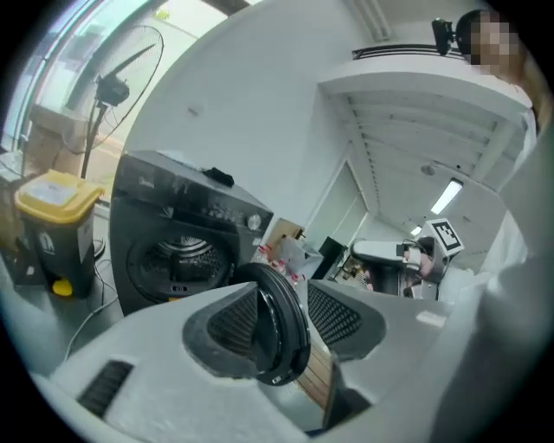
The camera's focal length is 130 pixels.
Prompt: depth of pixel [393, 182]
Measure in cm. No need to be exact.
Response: ~241 cm

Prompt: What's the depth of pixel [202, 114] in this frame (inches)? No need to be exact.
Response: ~30 in

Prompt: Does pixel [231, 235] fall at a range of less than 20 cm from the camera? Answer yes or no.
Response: no

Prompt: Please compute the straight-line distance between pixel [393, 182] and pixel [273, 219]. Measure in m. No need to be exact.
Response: ~2.93 m

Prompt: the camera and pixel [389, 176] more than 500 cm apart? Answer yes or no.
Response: no

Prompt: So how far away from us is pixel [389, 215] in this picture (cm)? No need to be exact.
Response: ~417 cm

